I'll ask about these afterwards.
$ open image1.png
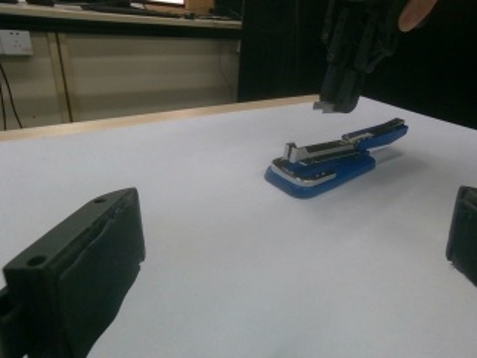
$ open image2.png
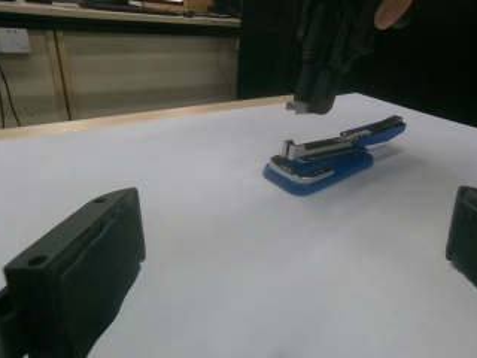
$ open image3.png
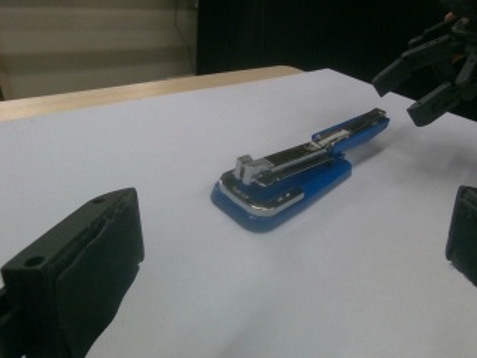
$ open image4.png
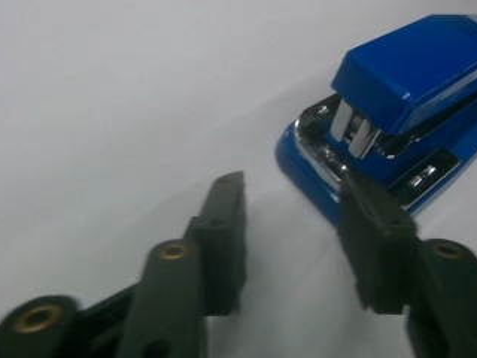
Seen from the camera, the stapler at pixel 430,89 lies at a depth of 3.3 in.
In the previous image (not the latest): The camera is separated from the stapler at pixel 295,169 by 9.7 in.
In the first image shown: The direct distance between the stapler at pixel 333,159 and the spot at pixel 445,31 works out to 27.7 in.
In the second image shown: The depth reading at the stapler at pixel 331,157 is 13.0 in.
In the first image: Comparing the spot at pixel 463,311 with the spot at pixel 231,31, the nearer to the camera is the spot at pixel 463,311.
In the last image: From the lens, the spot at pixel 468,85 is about 4.0 in away.
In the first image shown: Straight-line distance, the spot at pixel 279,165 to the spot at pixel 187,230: 4.5 in.
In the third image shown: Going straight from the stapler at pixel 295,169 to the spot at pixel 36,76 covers 55.0 in.
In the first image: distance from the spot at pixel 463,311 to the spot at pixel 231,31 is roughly 67.3 in
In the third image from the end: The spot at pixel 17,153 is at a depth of 13.1 in.
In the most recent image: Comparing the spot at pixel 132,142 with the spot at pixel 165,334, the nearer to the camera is the spot at pixel 165,334.
